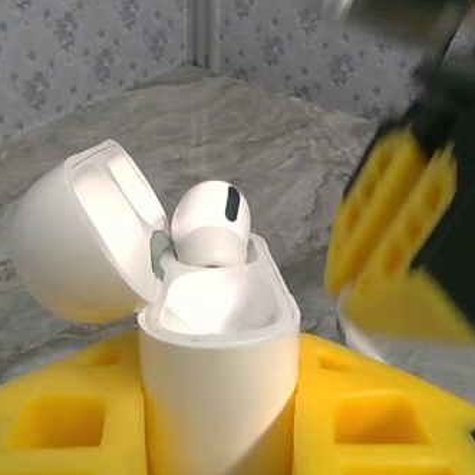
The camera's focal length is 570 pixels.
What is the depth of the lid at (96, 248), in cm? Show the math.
True span ≈ 2.0 cm
Edge pixels: (49, 173), (135, 311)
Span in the image = √((135 - 49)² + (311 - 173)²) = 163 px
Depth = focal length · true span / span in the image = 570 · 2.0 / 163 = 7.0 cm
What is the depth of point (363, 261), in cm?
20.2
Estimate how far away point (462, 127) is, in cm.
17.1
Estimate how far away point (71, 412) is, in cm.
6.9
